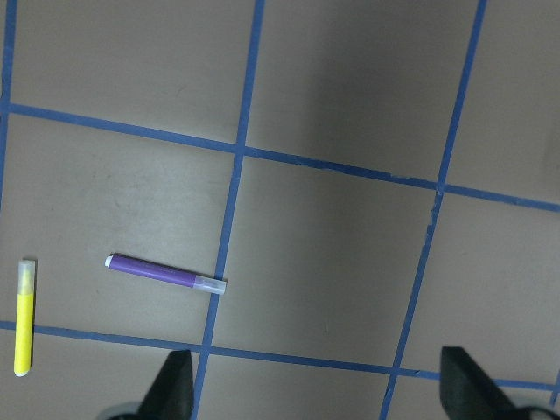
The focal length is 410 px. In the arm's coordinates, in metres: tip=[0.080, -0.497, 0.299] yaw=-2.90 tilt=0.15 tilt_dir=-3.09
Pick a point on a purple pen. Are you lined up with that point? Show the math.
Purple pen: at (133, 266)
Going straight down, the gripper lands at: (255, 224)
Gap right in the picture ≈ -0.137 m
Gap up in the picture ≈ -0.040 m
Picture right, in the arm's axes = (cos(yaw), sin(yaw)) = (cos(-2.90), sin(-2.90)) = (-0.971, -0.239)
Picture up, in the arm's axes = (-sin(yaw), cos(yaw)) = (0.239, -0.971)
Move = gap right × picture right + gap up × picture up = -0.137 × (-0.971, -0.239) + (-0.040) × (0.239, -0.971) = (0.123, 0.072) m
New position = tip + move = (0.080, -0.497) + (0.123, 0.072) = (0.203, -0.425) m
Distance to move = √(0.123² + 0.072²) = 0.143 m
Lined up (within 0.02 m)? 0.143 ≥ 0.02, so no
